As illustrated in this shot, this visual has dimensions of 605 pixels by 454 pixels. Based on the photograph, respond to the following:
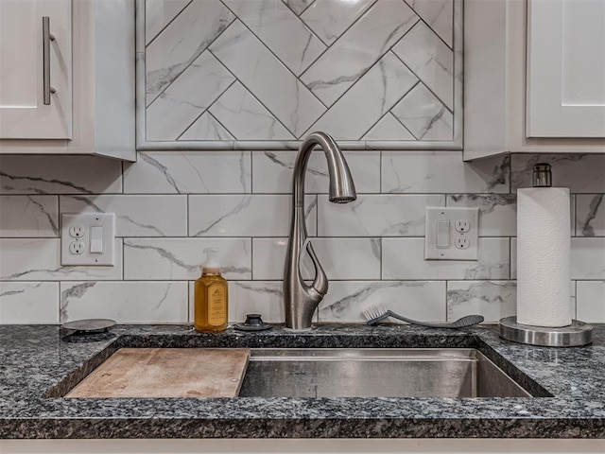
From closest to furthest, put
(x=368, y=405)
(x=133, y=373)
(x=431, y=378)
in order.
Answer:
(x=368, y=405) → (x=133, y=373) → (x=431, y=378)

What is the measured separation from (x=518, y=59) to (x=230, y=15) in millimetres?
654

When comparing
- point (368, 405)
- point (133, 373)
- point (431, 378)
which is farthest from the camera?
point (431, 378)

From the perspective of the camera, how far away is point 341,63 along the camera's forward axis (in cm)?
132

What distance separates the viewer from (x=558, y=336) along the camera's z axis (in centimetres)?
109

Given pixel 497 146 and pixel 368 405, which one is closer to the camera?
pixel 368 405

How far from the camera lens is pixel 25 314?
4.32ft

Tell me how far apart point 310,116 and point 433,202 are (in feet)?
1.15

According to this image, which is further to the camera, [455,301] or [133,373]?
[455,301]

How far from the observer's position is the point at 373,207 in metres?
1.32

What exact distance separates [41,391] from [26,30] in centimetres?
65

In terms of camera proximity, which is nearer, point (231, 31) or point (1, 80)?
point (1, 80)

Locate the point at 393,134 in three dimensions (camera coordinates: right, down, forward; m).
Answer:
(0.21, -0.22, 1.32)

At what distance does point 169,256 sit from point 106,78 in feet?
1.38

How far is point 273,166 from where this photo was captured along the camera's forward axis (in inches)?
51.8

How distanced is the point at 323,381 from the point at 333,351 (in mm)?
68

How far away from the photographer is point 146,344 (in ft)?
3.98

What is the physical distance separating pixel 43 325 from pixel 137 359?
0.34m

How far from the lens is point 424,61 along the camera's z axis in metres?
1.32

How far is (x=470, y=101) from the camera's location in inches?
49.9

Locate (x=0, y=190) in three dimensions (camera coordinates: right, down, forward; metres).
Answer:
(-0.70, -0.08, 1.31)

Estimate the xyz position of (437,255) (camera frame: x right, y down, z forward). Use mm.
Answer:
(314, 67, 1318)

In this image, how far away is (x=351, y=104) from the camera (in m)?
1.32
